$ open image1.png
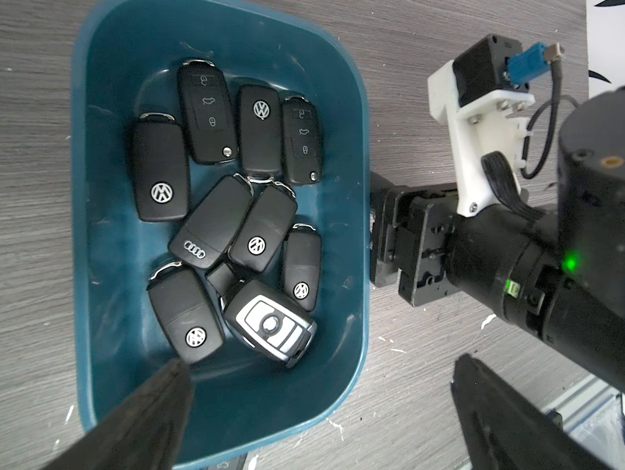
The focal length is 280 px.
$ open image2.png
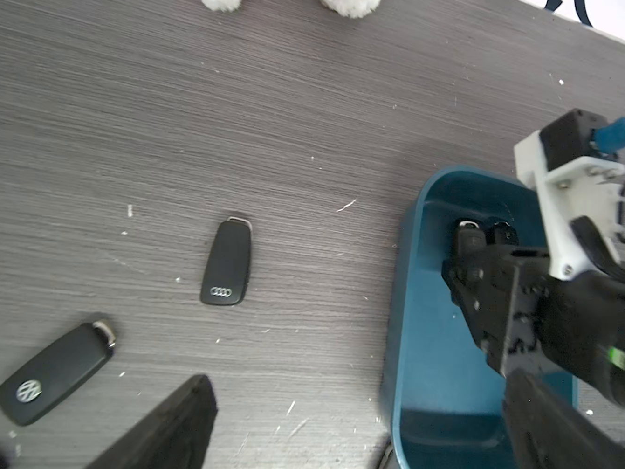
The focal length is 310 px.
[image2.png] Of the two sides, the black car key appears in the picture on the left.
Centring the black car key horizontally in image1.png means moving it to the right.
